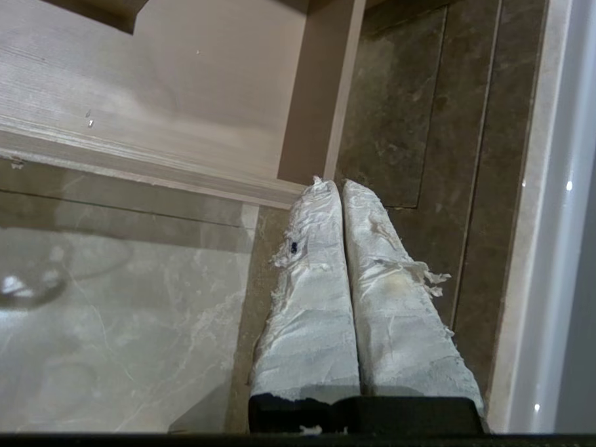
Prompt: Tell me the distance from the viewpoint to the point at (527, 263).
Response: 45.6 centimetres.

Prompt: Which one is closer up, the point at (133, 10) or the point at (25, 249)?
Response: The point at (133, 10).

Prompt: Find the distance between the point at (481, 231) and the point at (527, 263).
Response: 5.8 centimetres.

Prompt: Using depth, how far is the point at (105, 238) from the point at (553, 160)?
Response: 67.8 centimetres.

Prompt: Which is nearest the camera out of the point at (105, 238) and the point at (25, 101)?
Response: The point at (25, 101).

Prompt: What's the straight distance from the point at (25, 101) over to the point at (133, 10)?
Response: 15.5 centimetres.

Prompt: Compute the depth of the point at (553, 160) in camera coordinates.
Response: 46.2 centimetres.

